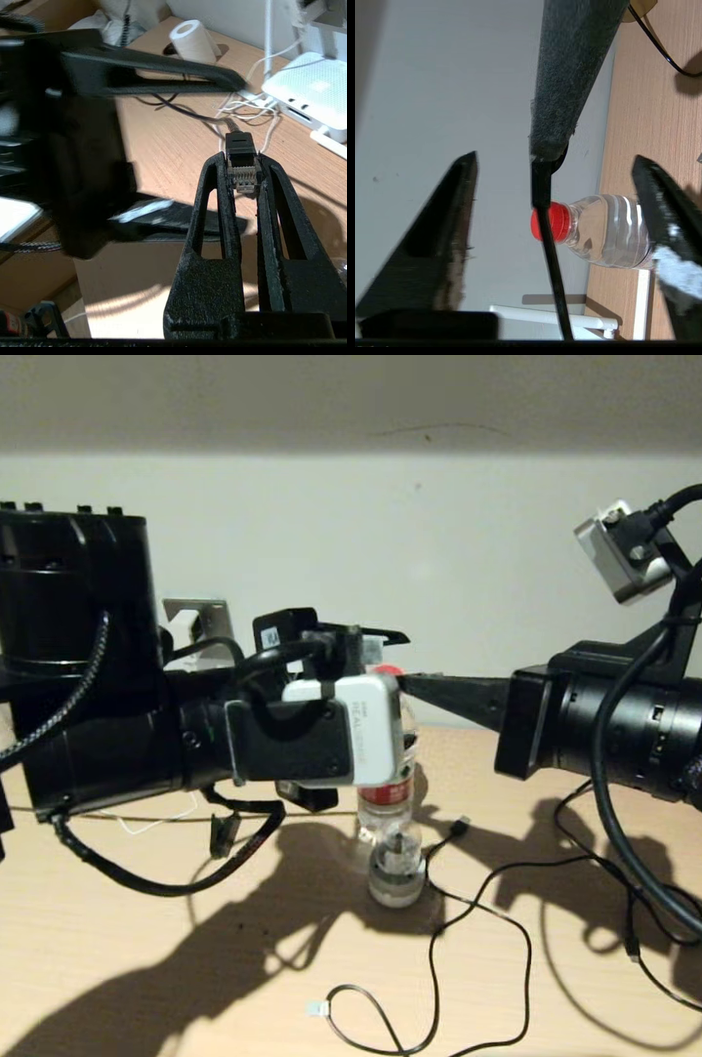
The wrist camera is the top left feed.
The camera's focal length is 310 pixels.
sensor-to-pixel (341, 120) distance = 40.7 cm
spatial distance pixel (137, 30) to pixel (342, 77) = 91.8 cm
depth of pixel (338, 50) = 48.0 cm
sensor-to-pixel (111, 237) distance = 18.7 cm
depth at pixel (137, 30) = 118.8 cm
